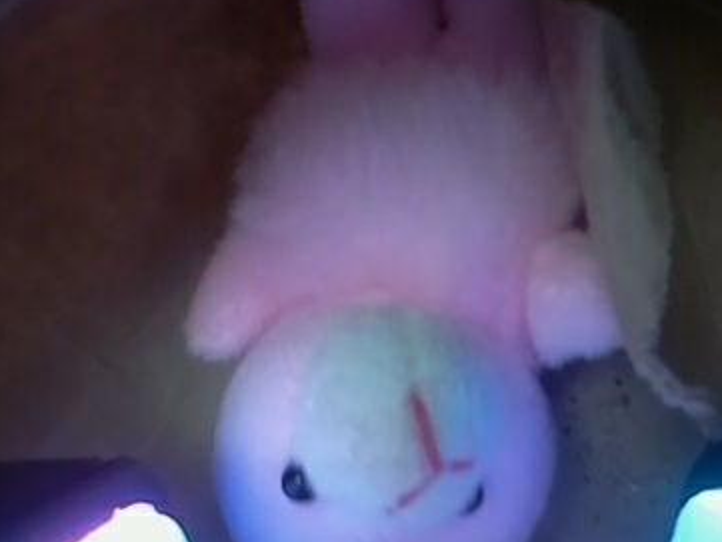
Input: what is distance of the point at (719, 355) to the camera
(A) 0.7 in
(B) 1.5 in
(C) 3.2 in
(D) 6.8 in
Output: C
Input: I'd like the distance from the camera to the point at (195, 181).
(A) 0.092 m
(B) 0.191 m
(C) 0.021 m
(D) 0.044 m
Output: A
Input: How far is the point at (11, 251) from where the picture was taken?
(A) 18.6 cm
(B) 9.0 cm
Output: B
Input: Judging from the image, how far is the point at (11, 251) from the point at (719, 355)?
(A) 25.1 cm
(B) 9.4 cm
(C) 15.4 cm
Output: B
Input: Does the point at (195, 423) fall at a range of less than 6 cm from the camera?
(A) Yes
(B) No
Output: B
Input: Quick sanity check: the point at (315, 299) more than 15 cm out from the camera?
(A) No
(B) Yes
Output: A
